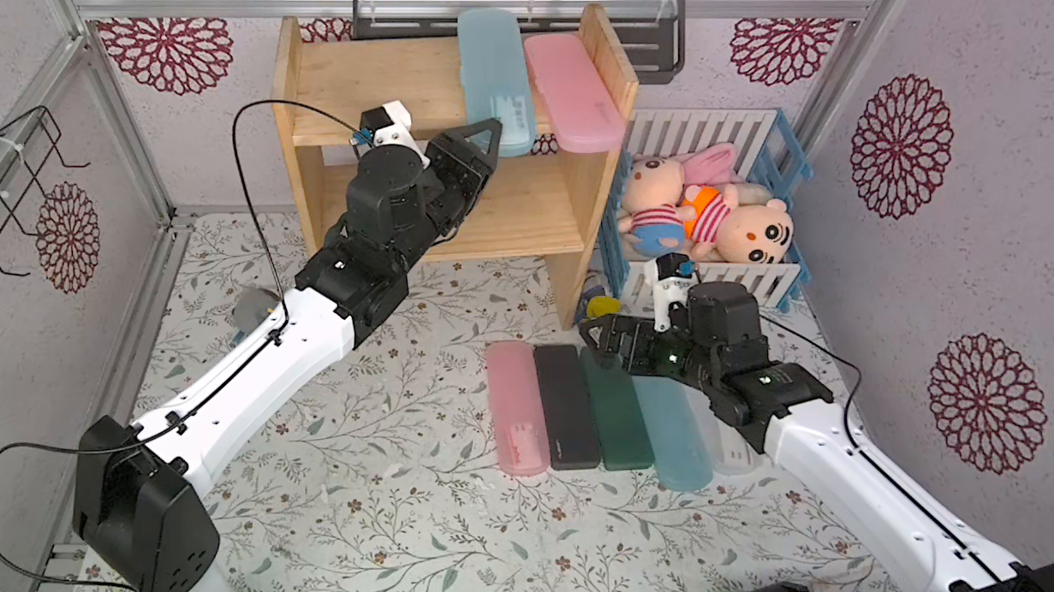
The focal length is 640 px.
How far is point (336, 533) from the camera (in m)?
0.856
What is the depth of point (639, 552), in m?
0.837
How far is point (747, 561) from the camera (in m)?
0.835
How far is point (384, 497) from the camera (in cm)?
88.7
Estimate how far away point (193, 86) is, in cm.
107.4
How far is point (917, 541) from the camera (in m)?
0.450
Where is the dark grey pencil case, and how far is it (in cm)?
(572, 417), 94.3 cm
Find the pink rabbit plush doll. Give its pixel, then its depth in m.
(654, 222), 1.059 m
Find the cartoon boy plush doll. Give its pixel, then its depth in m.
(717, 225), 1.055 m
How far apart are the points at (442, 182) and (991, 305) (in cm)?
70.8
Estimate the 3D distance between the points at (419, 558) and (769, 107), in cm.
94.7
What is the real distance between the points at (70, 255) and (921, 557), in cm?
107.1
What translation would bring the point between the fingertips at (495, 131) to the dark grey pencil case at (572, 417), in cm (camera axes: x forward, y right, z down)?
23.7, 13.6, 37.2
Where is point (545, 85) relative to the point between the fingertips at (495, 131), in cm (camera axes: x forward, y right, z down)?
5.0, 6.4, -6.6
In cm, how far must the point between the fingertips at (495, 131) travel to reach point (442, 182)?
11.8
